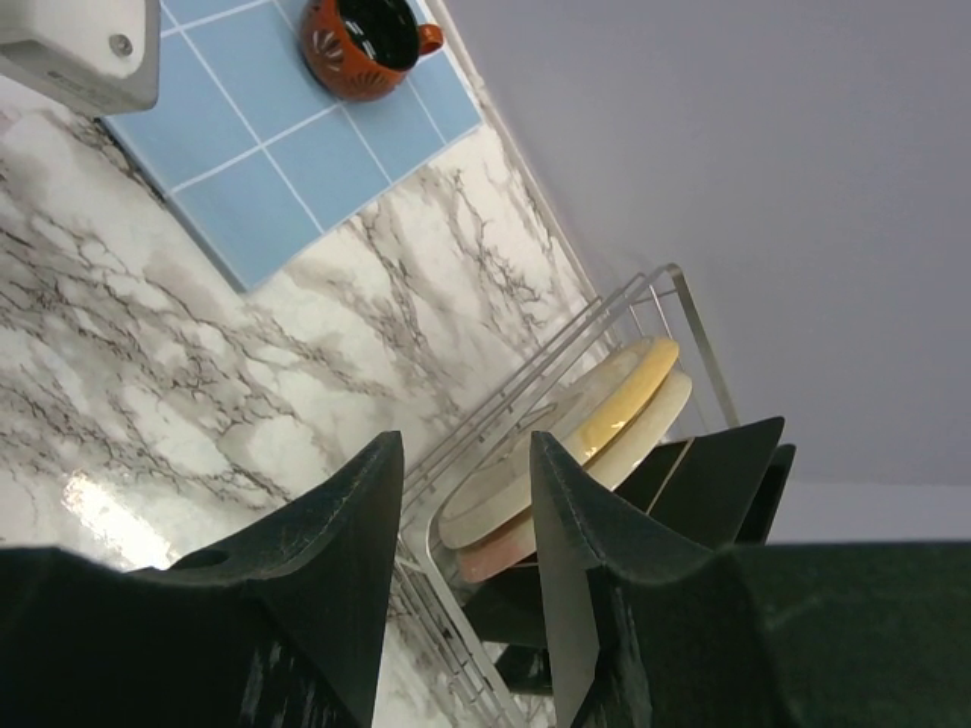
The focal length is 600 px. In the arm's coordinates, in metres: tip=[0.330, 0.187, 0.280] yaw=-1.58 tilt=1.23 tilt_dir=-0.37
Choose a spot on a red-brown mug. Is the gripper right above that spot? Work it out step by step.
Red-brown mug: at (349, 56)
Spot straight below the gripper: (146, 474)
Gap right in the picture ≈ 0.081 m
Gap up in the picture ≈ 0.283 m
Picture right, in the arm's axes = (cos(yaw), sin(yaw)) = (cos(-1.58), sin(-1.58)) = (-0.009, -1.000)
Picture up, in the arm's axes = (-sin(yaw), cos(yaw)) = (1.000, -0.009)
Move = gap right × picture right + gap up × picture up = 0.081 × (-0.009, -1.000) + 0.283 × (1.000, -0.009) = (0.282, -0.084) m
Target = tip + move = (0.330, 0.187) + (0.282, -0.084) = (0.612, 0.103) m
Distance to move = √(0.282² + (-0.084)²) = 0.294 m
Lined up (within 0.02 m)? 0.294 ≥ 0.02, so no
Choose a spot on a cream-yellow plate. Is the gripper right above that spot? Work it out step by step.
Cream-yellow plate: at (584, 417)
Spot straight below the gripper: (146, 474)
Gap right in the picture ≈ 0.174 m
Gap up in the picture ≈ 0.031 m
Picture right, in the arm's axes = (cos(yaw), sin(yaw)) = (cos(-1.58), sin(-1.58)) = (-0.009, -1.000)
Picture up, in the arm's axes = (-sin(yaw), cos(yaw)) = (1.000, -0.009)
Move = gap right × picture right + gap up × picture up = 0.174 × (-0.009, -1.000) + 0.031 × (1.000, -0.009) = (0.029, -0.174) m
Target = tip + move = (0.330, 0.187) + (0.029, -0.174) = (0.359, 0.013) m
Distance to move = √(0.029² + (-0.174)²) = 0.176 m
Lined up (within 0.02 m)? 0.176 ≥ 0.02, so no
